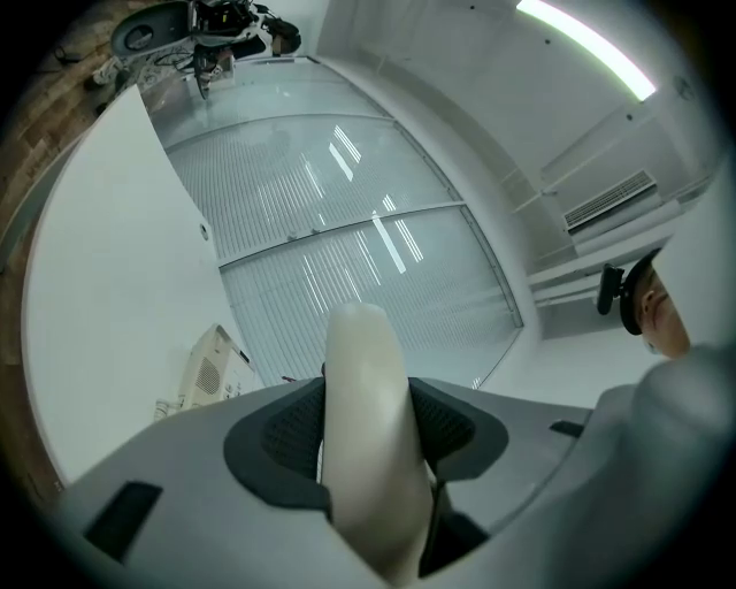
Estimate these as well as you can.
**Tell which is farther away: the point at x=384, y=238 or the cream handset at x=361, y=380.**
The point at x=384, y=238.

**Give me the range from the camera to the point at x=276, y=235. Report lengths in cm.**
About 68.0 cm.

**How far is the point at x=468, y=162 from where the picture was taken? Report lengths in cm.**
About 150.5 cm.

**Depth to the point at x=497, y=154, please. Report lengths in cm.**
About 150.3 cm.

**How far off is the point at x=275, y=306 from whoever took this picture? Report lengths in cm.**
About 62.9 cm.

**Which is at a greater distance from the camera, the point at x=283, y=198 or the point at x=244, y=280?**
The point at x=283, y=198.

